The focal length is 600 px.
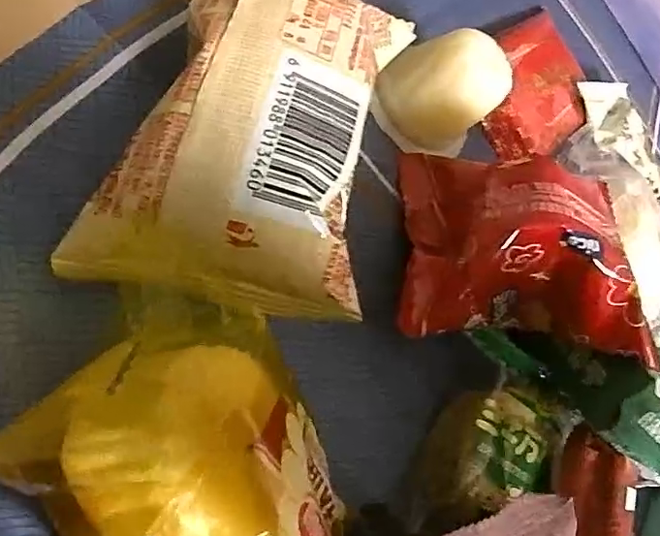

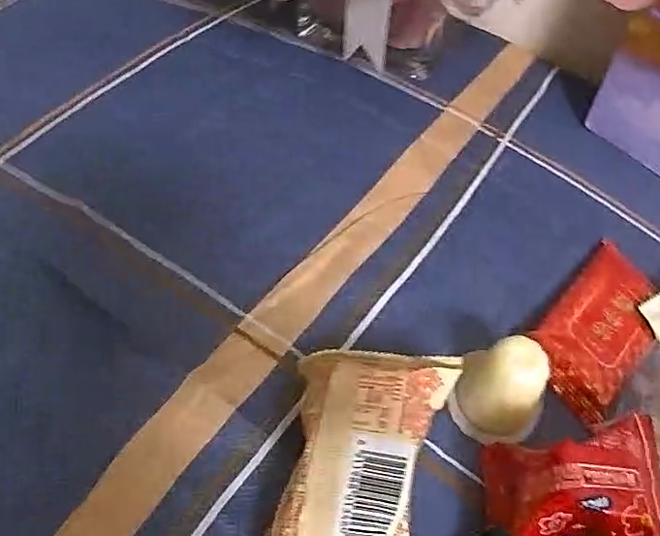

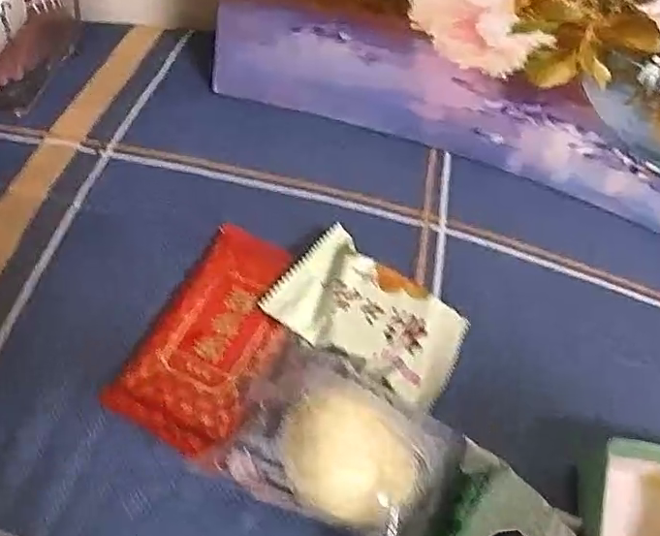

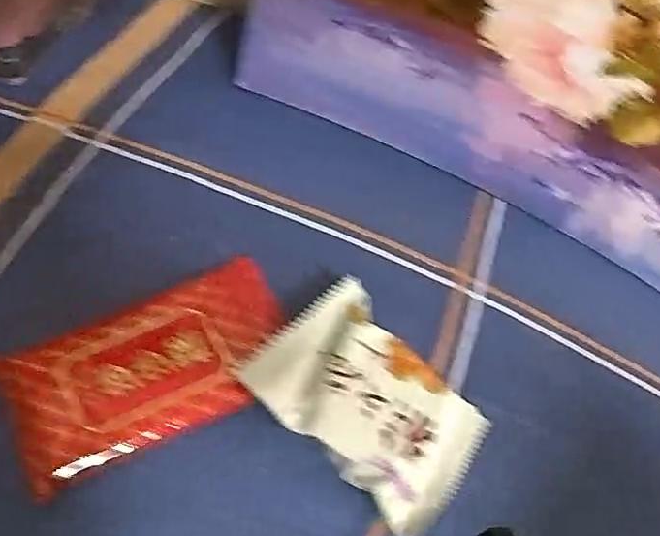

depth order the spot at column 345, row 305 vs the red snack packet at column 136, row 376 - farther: spot at column 345, row 305
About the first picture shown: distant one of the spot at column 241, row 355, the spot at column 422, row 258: spot at column 422, row 258
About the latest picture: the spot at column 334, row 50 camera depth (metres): 0.297
